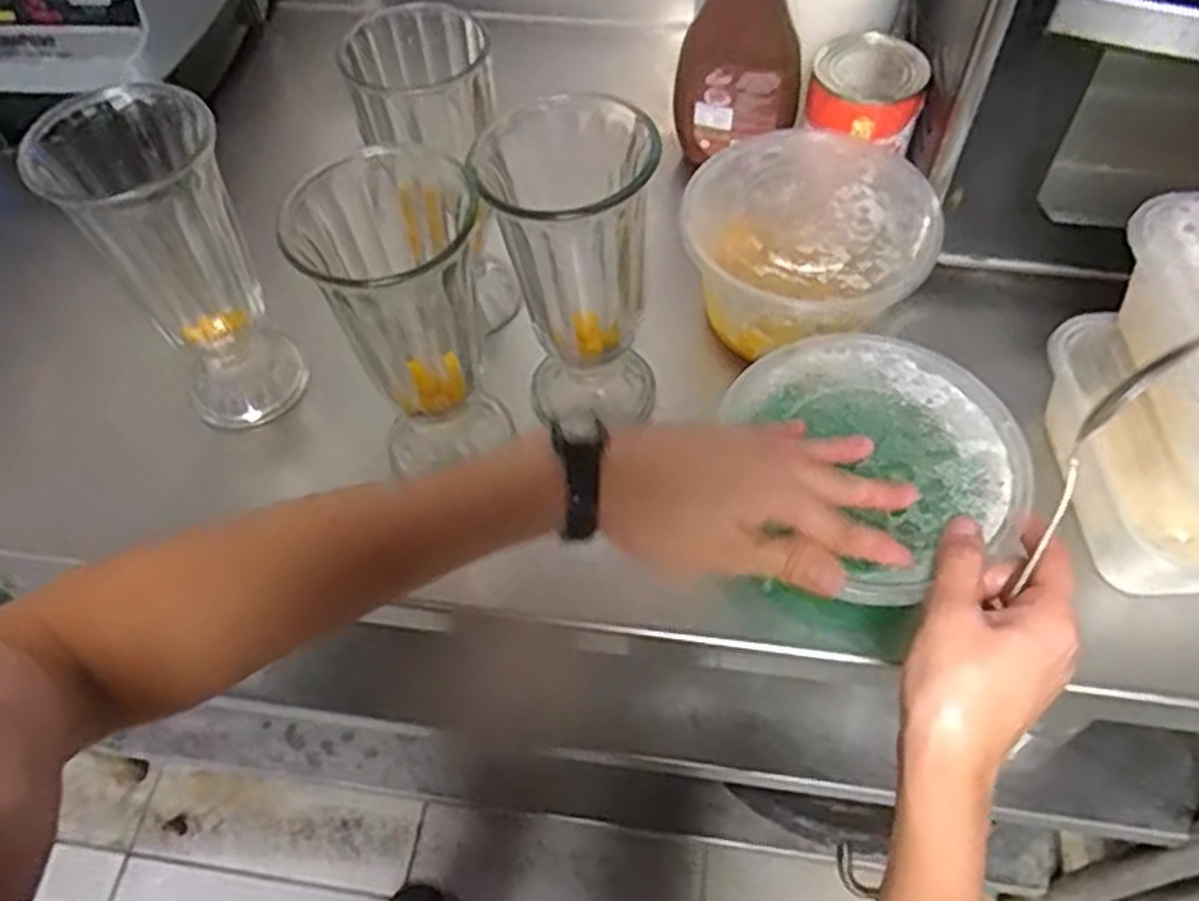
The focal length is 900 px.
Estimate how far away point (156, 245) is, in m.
0.459
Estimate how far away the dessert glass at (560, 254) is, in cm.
47.9
